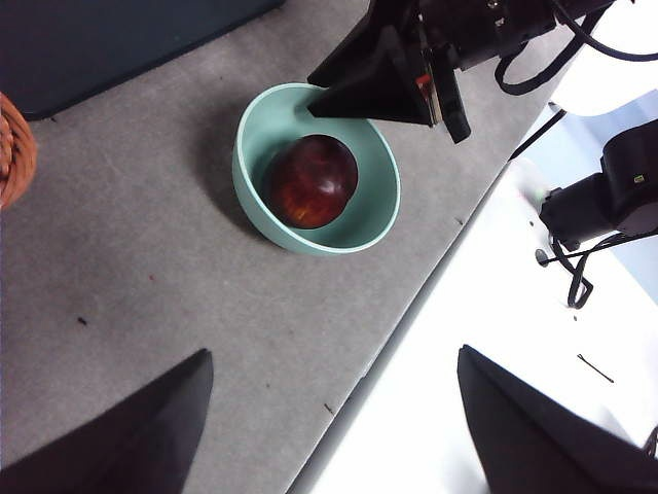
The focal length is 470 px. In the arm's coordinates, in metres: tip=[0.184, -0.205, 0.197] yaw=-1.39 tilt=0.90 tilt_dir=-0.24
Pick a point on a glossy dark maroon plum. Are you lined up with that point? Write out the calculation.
Glossy dark maroon plum: at (312, 177)
Going straight down, the gripper lands at: (196, 420)
Gap right in the picture: about 0.041 m
Gap up in the picture: about 0.139 m
Picture right, in the arm's axes = (cos(yaw), sin(yaw)) = (cos(-1.39), sin(-1.39)) = (0.180, -0.984)
Picture up, in the arm's axes = (-sin(yaw), cos(yaw)) = (0.984, 0.180)
Move = gap right * picture right + gap up * picture up = 0.041 * (0.180, -0.984) + 0.139 * (0.984, 0.180) = (0.144, -0.015) m
Goal = tip + move = (0.184, -0.205) + (0.144, -0.015) = (0.328, -0.220) m
Length of the move = sqrt(0.144^2 + (-0.015)^2) = 0.145 m
Lined up (within 0.02 m)? 0.145 >= 0.02, so no
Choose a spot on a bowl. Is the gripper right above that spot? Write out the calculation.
Bowl: at (278, 118)
Going straight down, the gripper lands at: (196, 420)
Gap right in the picture: about 0.023 m
Gap up in the picture: about 0.194 m
Picture right, in the arm's axes = (cos(yaw), sin(yaw)) = (cos(-1.39), sin(-1.39)) = (0.180, -0.984)
Picture up, in the arm's axes = (-sin(yaw), cos(yaw)) = (0.984, 0.180)
Move = gap right * picture right + gap up * picture up = 0.023 * (0.180, -0.984) + 0.194 * (0.984, 0.180) = (0.195, 0.012) m
Goal = tip + move = (0.184, -0.205) + (0.195, 0.012) = (0.379, -0.193) m
Length of the move = sqrt(0.195^2 + 0.012^2) = 0.195 m
Lined up (within 0.02 m)? 0.195 >= 0.02, so no
